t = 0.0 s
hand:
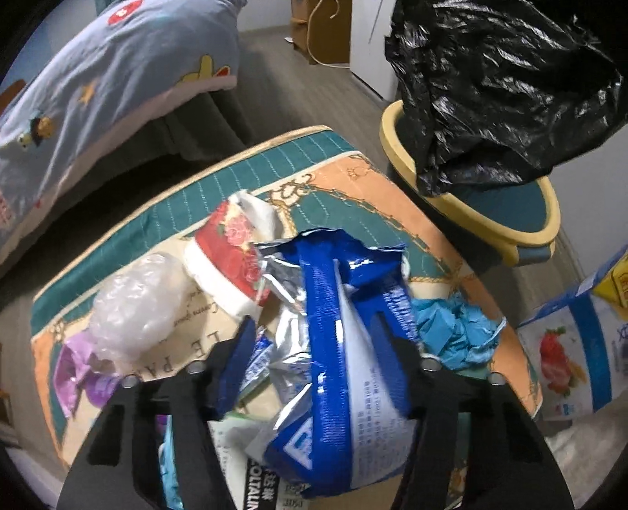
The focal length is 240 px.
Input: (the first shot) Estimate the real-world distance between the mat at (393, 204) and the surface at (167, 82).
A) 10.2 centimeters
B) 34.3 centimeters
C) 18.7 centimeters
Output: B
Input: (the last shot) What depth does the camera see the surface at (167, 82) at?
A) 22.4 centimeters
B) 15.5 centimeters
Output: A
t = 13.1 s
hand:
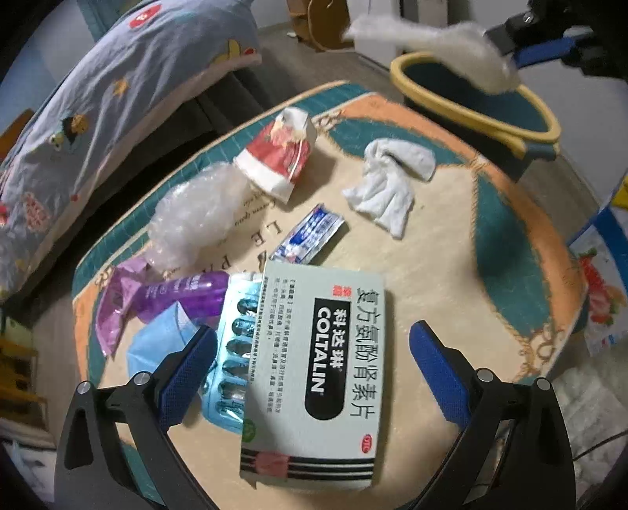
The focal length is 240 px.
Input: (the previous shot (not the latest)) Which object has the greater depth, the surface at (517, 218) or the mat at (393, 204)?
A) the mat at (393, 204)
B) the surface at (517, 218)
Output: B
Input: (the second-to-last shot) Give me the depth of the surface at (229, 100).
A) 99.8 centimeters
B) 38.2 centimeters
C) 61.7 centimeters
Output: B
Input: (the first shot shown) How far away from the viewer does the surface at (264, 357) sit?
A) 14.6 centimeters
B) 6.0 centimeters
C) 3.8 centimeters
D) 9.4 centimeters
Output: A
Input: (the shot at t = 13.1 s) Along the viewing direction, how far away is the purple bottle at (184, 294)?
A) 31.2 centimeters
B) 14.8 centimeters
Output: B
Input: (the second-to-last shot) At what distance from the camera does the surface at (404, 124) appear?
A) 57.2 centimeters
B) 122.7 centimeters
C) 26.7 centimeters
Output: C
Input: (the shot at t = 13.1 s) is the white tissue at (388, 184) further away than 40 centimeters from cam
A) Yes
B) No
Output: B
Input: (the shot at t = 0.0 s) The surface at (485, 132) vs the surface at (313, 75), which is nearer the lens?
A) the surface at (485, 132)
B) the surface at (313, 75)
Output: A
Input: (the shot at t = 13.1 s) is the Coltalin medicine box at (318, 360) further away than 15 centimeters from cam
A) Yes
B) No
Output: B
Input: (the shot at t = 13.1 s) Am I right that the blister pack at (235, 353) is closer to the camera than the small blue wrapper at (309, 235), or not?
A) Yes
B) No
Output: A
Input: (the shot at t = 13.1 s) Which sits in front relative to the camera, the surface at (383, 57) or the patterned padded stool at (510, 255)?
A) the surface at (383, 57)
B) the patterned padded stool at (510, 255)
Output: B
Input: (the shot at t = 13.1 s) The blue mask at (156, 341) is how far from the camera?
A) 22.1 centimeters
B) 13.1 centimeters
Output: B
